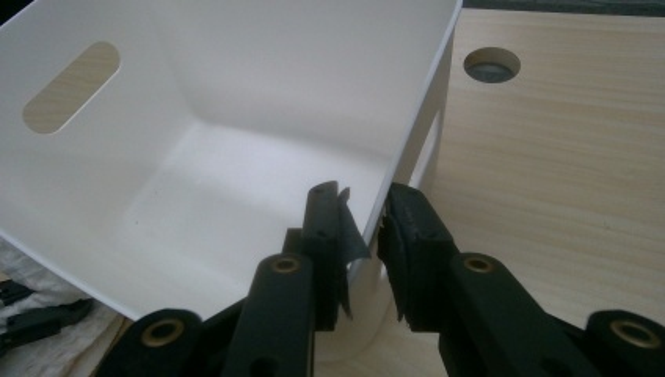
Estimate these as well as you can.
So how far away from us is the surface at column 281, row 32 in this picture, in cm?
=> ~24 cm
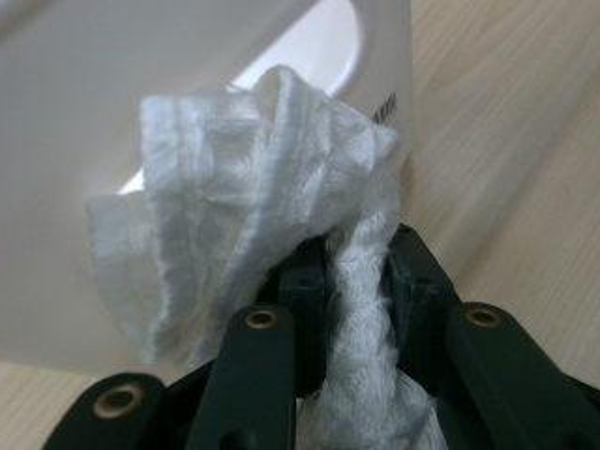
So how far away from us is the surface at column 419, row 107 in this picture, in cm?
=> ~21 cm
